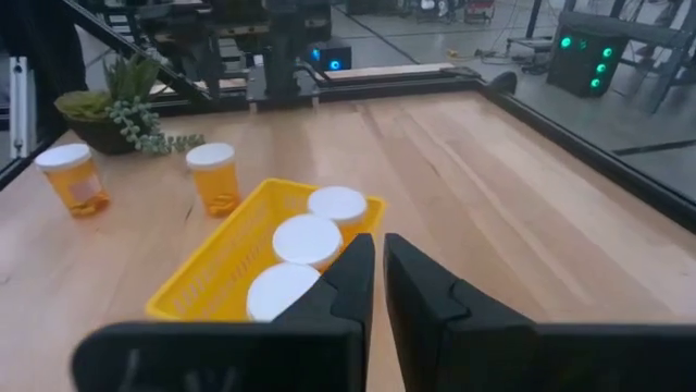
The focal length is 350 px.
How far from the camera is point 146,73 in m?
0.487

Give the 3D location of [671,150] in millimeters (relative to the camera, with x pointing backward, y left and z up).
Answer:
(-2360, -2174, 315)

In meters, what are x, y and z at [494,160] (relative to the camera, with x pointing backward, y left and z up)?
(-0.464, -0.191, 0.049)

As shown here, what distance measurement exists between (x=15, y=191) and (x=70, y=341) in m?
0.277

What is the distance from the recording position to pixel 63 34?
523mm

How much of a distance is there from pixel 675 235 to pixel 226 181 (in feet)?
1.462

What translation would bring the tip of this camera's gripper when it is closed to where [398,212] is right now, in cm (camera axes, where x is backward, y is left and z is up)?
(-26.3, -4.1, 0.2)

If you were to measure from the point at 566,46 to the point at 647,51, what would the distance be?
2.062 ft

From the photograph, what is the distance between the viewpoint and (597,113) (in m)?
2.863

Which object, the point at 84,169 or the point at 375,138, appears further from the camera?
the point at 375,138

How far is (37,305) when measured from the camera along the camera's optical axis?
10.94 inches

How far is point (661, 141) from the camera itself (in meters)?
2.441

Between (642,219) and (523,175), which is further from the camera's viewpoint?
(523,175)

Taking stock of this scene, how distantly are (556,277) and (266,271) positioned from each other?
0.248 meters

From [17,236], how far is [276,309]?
1.081ft

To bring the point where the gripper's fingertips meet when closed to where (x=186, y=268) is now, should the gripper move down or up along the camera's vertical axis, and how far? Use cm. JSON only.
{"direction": "down", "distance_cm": 2.9}

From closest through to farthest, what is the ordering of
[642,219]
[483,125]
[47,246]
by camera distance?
[47,246] < [642,219] < [483,125]

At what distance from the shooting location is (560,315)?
0.892 feet

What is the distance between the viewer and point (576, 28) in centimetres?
309.7

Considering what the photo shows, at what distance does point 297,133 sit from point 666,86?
355.6cm

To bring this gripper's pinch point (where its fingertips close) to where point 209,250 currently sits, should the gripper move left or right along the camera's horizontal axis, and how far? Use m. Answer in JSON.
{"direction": "left", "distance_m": 0.111}

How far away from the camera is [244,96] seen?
1.975 ft

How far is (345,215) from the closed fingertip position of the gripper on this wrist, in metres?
0.160

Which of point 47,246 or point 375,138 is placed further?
point 375,138

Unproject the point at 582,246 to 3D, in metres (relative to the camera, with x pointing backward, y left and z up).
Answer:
(-0.333, -0.222, -0.047)

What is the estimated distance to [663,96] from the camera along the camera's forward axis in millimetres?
2848

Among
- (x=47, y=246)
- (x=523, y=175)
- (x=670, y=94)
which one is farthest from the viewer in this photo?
(x=670, y=94)
